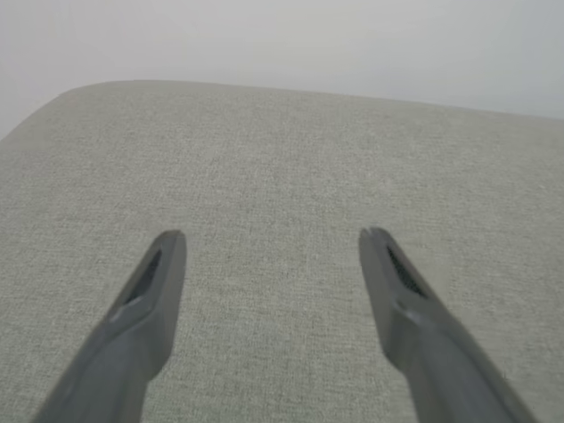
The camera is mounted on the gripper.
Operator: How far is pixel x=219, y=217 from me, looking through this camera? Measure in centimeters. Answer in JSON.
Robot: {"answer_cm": 29.0}
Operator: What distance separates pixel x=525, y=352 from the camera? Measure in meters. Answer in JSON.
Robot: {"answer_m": 0.223}
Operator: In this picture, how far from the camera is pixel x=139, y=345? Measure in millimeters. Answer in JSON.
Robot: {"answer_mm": 79}
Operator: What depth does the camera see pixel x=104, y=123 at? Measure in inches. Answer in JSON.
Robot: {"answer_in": 15.2}
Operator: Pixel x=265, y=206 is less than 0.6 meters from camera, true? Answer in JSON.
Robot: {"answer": true}
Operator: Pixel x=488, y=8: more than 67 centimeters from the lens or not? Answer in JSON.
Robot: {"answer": false}
